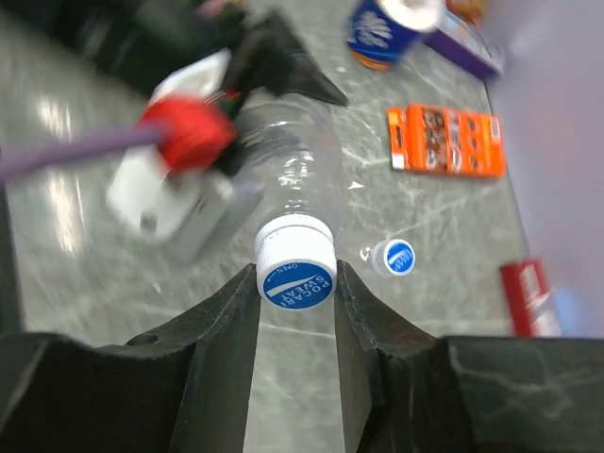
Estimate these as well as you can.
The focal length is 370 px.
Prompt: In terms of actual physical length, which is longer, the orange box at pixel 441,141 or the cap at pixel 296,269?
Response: The orange box

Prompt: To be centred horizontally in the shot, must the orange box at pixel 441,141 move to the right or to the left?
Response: Left

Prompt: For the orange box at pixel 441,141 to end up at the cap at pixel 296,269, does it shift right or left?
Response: Left

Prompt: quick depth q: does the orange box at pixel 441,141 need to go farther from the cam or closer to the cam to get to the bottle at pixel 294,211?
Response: Closer

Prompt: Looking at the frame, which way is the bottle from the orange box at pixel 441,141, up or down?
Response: Down

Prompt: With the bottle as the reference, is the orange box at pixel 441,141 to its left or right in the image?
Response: Right

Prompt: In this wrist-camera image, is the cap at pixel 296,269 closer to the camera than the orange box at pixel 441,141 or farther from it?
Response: Closer

